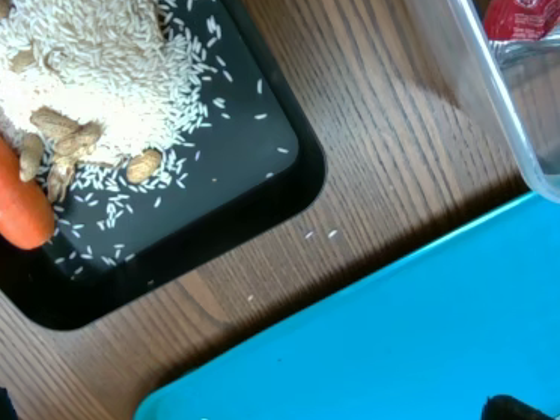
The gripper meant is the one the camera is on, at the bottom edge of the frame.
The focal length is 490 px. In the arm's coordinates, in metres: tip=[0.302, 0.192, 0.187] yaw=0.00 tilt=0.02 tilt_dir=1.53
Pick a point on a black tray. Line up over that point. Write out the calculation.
Black tray: pixel (252, 184)
Spot straight below the gripper: (247, 152)
Offset right in the picture ~ 0.003 m
Offset up in the picture ~ -0.019 m
Picture right, in the arm's axes = (cos(yaw), sin(yaw)) = (cos(0.00), sin(0.00)) = (1.000, 0.000)
Picture up, in the arm's axes = (-sin(yaw), cos(yaw)) = (0.000, 1.000)
Move = offset right * picture right + offset up * picture up = 0.003 * (1.000, 0.000) + (-0.019) * (0.000, 1.000) = (0.003, -0.019) m
New position = tip + move = (0.302, 0.192) + (0.003, -0.019) = (0.305, 0.173) m
Distance to move = sqrt(0.003**2 + (-0.019)**2) = 0.019 m
Already lined up (within 0.02 m)? 0.019 < 0.02, so yes
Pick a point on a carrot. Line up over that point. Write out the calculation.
Carrot: pixel (14, 203)
Spot straight below the gripper: (247, 152)
Offset right in the picture ~ -0.122 m
Offset up in the picture ~ -0.022 m
Picture right, in the arm's axes = (cos(yaw), sin(yaw)) = (cos(0.00), sin(0.00)) = (1.000, 0.000)
Picture up, in the arm's axes = (-sin(yaw), cos(yaw)) = (0.000, 1.000)
Move = offset right * picture right + offset up * picture up = -0.122 * (1.000, 0.000) + (-0.022) * (0.000, 1.000) = (-0.122, -0.022) m
New position = tip + move = (0.302, 0.192) + (-0.122, -0.022) = (0.180, 0.170) m
Distance to move = sqrt((-0.122)**2 + (-0.022)**2) = 0.124 m
Already lined up (within 0.02 m)? 0.124 >= 0.02, so no
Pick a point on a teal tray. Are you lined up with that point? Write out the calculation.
Teal tray: pixel (556, 307)
Spot straight below the gripper: (247, 152)
Offset right in the picture ~ 0.199 m
Offset up in the picture ~ -0.099 m
Picture right, in the arm's axes = (cos(yaw), sin(yaw)) = (cos(0.00), sin(0.00)) = (1.000, 0.000)
Picture up, in the arm's axes = (-sin(yaw), cos(yaw)) = (0.000, 1.000)
Move = offset right * picture right + offset up * picture up = 0.199 * (1.000, 0.000) + (-0.099) * (0.000, 1.000) = (0.199, -0.099) m
New position = tip + move = (0.302, 0.192) + (0.199, -0.099) = (0.501, 0.093) m
Distance to move = sqrt(0.199**2 + (-0.099)**2) = 0.222 m
Lined up (within 0.02 m)? 0.222 >= 0.02, so no
